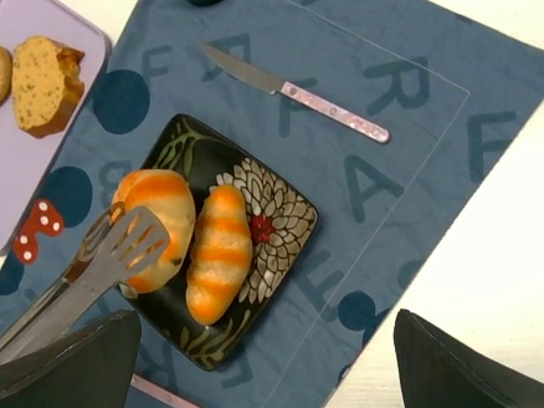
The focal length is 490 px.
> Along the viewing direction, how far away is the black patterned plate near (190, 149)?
About 19.2 inches.
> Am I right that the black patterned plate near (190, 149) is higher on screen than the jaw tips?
Yes.
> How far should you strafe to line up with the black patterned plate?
3.6 inches left or so.
